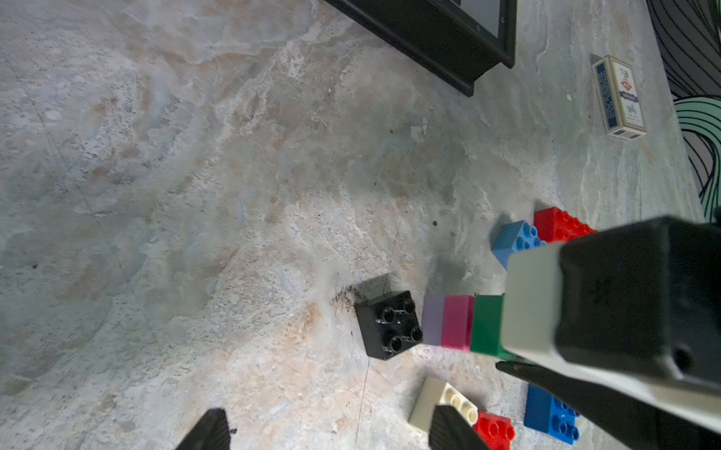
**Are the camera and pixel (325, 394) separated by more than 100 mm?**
Yep.

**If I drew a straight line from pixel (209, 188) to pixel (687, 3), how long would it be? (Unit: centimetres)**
83.5 cm.

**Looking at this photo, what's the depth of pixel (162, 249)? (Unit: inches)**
6.1 in.

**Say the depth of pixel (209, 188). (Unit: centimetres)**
17.4 cm.

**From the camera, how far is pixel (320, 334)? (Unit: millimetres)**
190 mm.

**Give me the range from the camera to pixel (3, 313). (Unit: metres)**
0.119 m.

